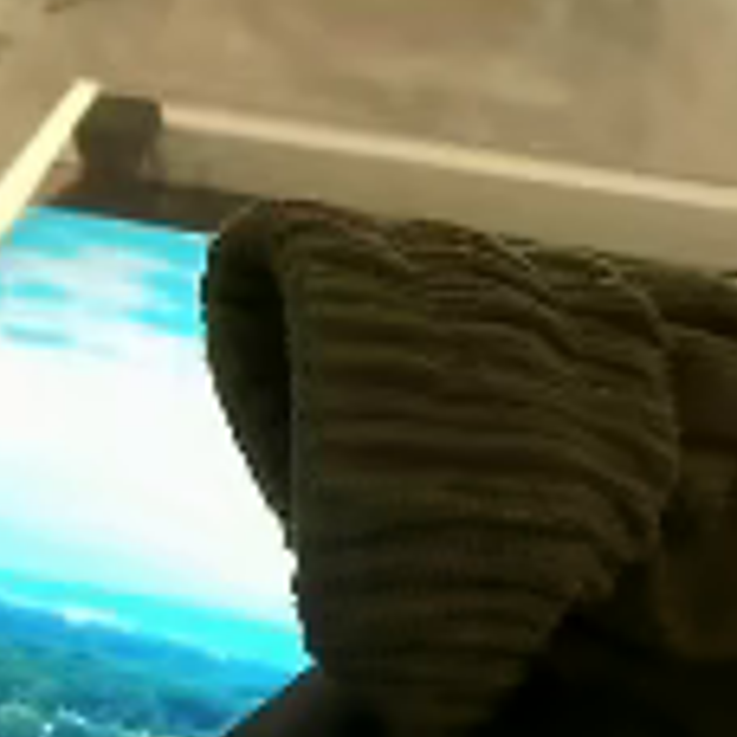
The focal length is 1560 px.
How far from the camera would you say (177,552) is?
2.194ft

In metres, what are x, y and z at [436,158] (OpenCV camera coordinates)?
(0.039, -0.119, 0.885)

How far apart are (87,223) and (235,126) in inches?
4.85

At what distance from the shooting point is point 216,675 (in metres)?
0.618

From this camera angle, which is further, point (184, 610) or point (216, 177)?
point (216, 177)

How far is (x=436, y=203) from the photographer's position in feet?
2.847

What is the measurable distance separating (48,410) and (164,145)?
236 millimetres

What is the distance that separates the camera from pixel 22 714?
2.002ft

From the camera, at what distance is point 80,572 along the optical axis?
0.664 metres

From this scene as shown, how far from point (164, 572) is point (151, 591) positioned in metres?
0.011

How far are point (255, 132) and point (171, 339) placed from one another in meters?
0.192

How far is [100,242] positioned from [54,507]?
0.647 feet

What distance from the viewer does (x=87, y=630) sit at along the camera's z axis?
2.099ft

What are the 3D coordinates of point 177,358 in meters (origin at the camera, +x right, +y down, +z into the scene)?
(-0.094, -0.005, 0.766)

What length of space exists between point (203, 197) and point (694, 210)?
10.70 inches

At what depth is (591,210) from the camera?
84.7 cm

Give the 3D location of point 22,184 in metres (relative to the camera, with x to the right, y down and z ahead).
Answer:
(-0.196, -0.105, 0.885)

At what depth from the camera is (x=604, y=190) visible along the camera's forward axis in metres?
0.850

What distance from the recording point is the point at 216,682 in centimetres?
61.5
